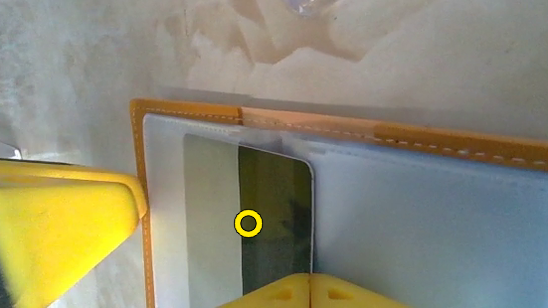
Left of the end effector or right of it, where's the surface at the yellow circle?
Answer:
I'm going with left.
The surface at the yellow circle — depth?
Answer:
Estimated at 4.3 inches.
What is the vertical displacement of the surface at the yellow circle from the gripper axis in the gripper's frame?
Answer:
0.2 inches up in the tool frame.
